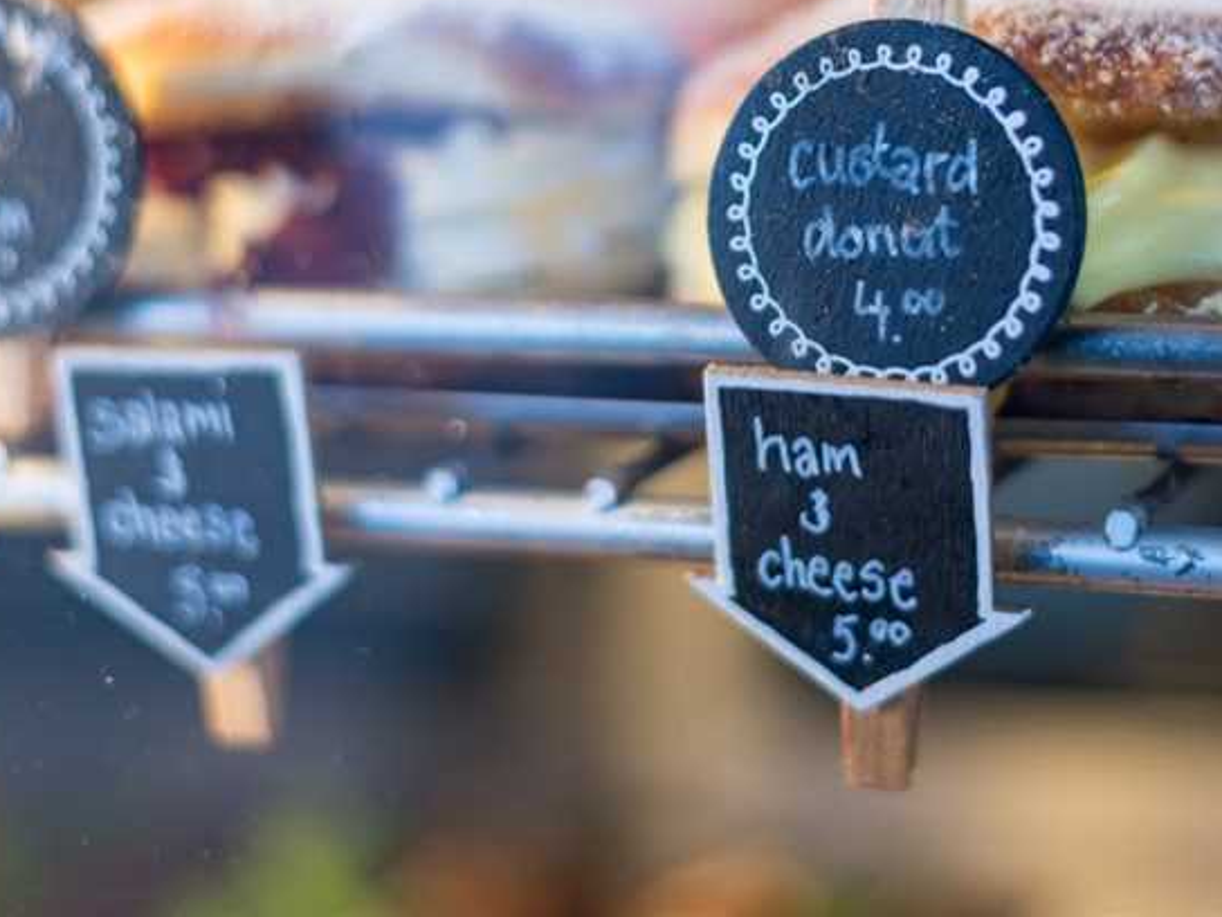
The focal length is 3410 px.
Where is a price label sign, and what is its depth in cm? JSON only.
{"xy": [897, 210], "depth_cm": 42.2}
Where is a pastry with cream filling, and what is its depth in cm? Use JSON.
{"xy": [1214, 165], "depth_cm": 48.0}
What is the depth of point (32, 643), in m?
0.494
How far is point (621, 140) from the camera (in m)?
0.556
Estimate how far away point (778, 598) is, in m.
0.440
